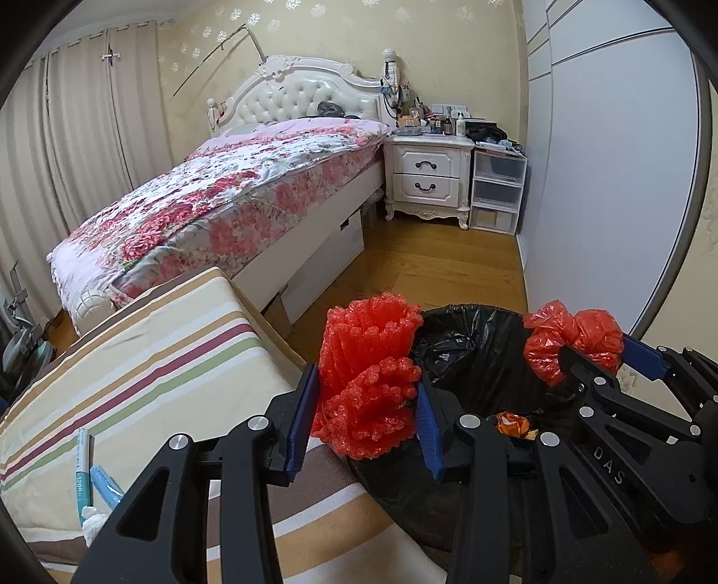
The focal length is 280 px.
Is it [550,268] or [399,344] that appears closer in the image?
[399,344]

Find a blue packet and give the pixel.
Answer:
(104, 486)

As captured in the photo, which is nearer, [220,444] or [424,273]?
[220,444]

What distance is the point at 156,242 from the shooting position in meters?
0.458

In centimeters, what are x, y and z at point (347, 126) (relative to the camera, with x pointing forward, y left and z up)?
(131.9, 8.9, 98.5)

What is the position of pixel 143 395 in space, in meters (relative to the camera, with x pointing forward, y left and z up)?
(0.166, 0.184, -0.078)

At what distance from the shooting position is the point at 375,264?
1.403 metres

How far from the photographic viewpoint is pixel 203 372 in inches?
7.24

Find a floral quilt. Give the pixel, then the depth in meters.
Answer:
(233, 193), 0.644 meters

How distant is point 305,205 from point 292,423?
960mm

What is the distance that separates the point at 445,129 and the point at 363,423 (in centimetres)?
185.8

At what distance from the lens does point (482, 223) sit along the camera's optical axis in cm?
157.9

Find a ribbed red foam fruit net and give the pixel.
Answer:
[367,382]

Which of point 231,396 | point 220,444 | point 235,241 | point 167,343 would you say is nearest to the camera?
point 220,444

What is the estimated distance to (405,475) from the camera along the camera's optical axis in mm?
232

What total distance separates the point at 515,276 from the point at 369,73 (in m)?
1.685

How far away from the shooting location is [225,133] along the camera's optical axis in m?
1.855

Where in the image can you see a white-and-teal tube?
[82, 467]

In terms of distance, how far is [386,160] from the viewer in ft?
4.921

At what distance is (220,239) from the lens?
615mm

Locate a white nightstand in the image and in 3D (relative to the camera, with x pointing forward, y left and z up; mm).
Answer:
[428,175], at (1471, -388, 741)

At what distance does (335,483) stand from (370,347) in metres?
0.086
